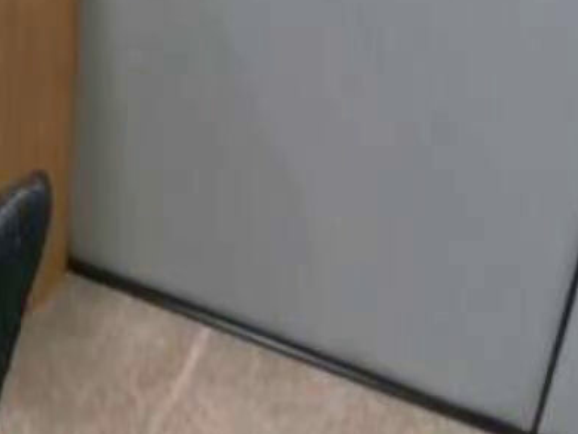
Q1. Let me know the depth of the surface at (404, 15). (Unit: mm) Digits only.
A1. 686

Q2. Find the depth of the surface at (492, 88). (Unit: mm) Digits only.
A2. 685

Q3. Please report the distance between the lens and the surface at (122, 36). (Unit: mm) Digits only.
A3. 772

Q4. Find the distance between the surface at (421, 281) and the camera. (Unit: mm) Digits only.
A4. 768

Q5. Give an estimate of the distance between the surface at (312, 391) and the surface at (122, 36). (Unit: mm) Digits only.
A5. 351

